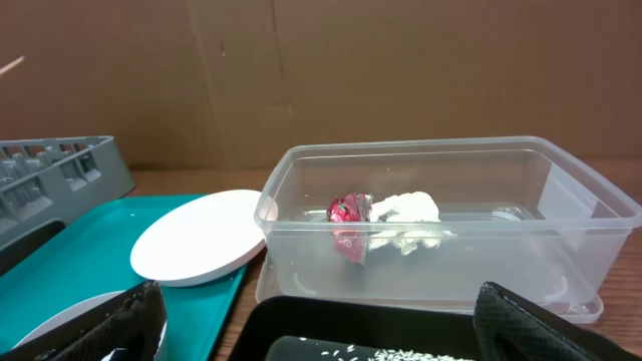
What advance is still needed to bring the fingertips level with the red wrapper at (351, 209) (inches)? 11.1 in
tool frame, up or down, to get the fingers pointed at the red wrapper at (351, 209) Down
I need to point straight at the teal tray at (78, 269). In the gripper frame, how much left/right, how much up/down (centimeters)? Left 30.7 cm; down 20.4 cm
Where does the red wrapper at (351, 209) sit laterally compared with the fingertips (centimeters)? Right 3.9 cm
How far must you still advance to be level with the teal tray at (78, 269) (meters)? 0.252 m
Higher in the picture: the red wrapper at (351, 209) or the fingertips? The red wrapper at (351, 209)
